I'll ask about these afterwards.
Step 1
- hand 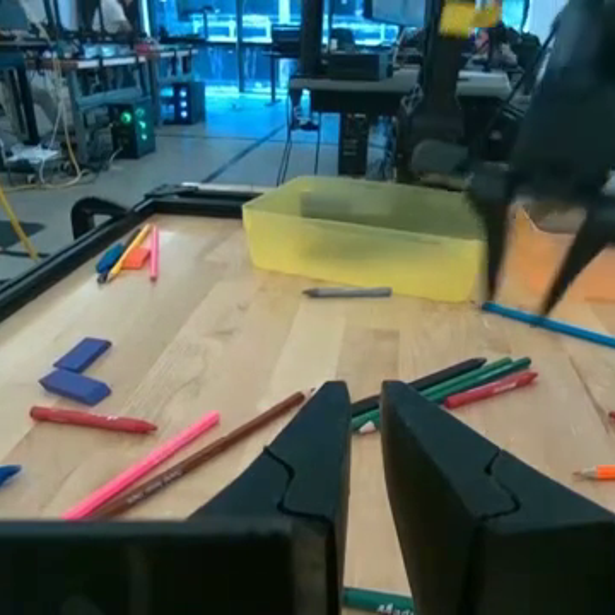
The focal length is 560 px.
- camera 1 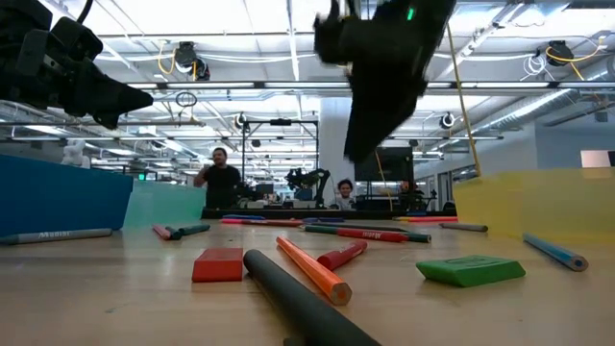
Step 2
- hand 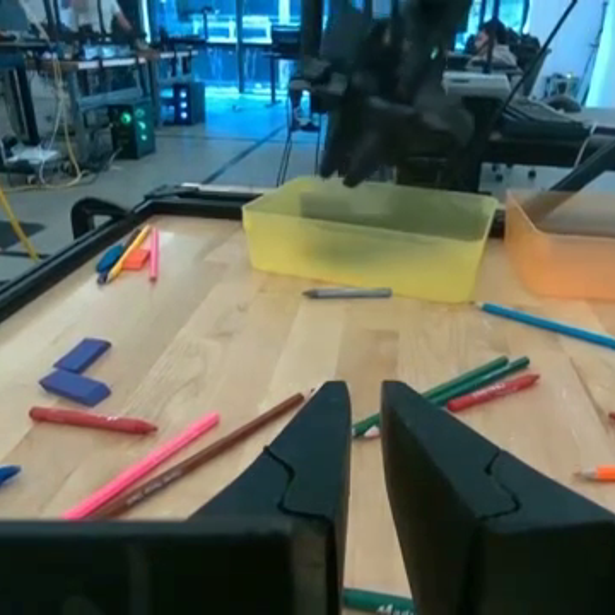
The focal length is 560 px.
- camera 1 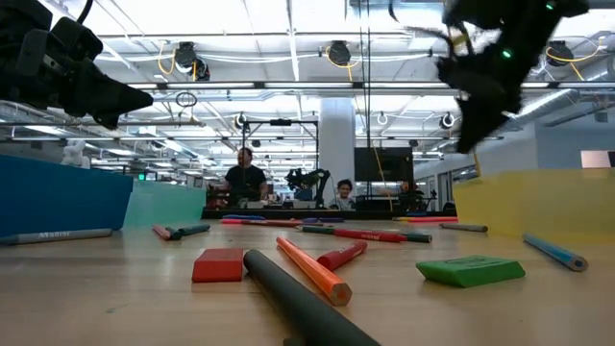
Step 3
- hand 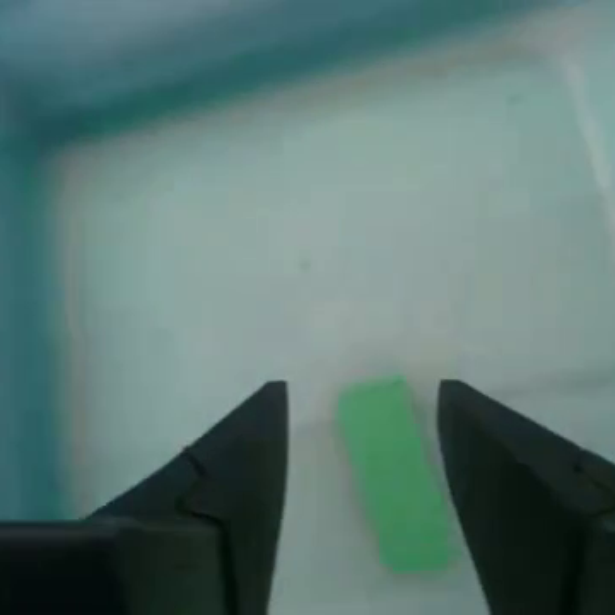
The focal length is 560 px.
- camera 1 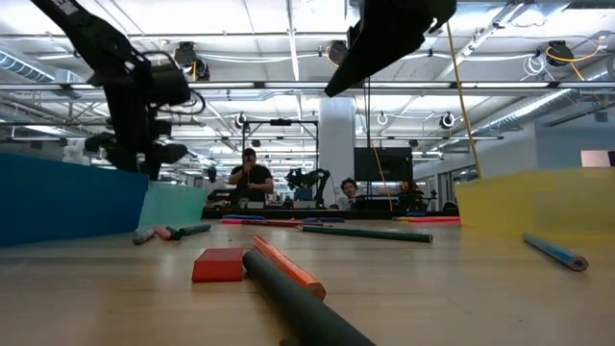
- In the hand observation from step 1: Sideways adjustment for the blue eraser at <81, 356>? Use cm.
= 19.3 to the left
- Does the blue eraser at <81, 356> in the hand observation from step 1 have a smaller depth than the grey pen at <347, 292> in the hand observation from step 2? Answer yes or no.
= yes
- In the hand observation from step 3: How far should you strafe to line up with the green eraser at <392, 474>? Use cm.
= 1.1 to the right
